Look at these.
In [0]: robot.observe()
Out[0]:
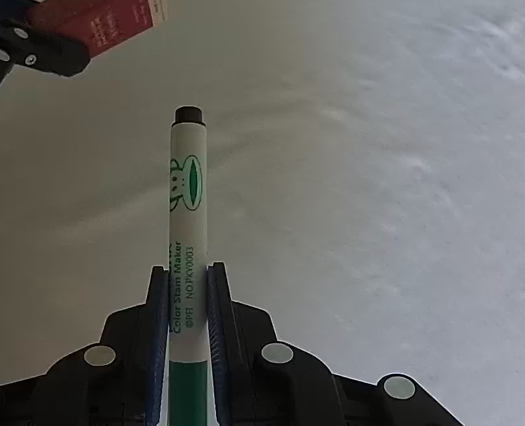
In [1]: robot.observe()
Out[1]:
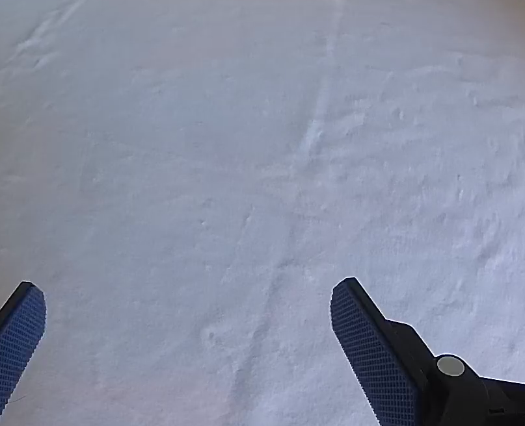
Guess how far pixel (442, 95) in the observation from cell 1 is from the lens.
Roughly 29.2 cm.
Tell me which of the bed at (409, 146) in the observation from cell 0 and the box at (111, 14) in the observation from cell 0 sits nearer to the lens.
It's the box.
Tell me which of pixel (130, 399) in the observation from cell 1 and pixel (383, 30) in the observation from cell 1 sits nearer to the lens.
Pixel (130, 399) in the observation from cell 1 is closer.
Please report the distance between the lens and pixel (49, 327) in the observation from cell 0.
It's 18.2 cm away.
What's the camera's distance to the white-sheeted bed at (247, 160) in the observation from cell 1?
I'd say 26.5 cm.
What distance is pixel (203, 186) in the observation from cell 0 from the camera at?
Pixel (203, 186) in the observation from cell 0 sits about 12.1 cm away.
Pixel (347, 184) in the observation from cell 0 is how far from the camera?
Looks like 21.8 cm.
